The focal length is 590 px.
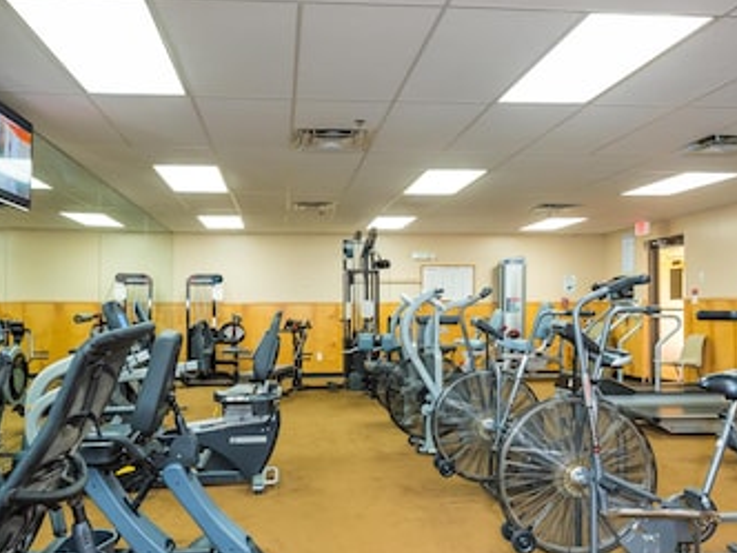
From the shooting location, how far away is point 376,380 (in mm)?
7125

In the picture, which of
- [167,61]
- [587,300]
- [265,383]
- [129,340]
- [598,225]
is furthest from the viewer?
[598,225]

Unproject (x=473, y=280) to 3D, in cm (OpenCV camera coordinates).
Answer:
(185, 12, 1069)

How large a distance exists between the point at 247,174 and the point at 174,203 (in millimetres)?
1891

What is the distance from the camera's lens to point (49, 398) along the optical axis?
307 cm

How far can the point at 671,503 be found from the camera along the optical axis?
2775 mm

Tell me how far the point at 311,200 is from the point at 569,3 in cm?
488

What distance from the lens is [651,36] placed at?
3204 millimetres

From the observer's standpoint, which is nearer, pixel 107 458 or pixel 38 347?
pixel 107 458

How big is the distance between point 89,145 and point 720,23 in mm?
4447

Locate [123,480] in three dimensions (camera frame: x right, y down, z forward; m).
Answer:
(-1.18, 0.98, 2.69)

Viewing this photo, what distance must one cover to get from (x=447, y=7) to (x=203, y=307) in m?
8.01

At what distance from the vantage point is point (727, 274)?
26.6 ft

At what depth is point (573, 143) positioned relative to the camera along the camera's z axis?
5.11m

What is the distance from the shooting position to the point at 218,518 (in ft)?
8.74

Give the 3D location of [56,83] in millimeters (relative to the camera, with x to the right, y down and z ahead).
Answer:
(-1935, -1180, 3554)

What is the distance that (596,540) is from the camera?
2681 mm

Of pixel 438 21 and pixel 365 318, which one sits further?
pixel 365 318

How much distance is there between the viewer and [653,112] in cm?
437

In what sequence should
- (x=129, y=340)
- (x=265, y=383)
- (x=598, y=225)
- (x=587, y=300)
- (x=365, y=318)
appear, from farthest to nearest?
(x=598, y=225) > (x=365, y=318) > (x=265, y=383) > (x=587, y=300) > (x=129, y=340)

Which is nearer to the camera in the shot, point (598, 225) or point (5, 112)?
point (5, 112)

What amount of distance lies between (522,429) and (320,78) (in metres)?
2.32

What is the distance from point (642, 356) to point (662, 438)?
4.18 meters
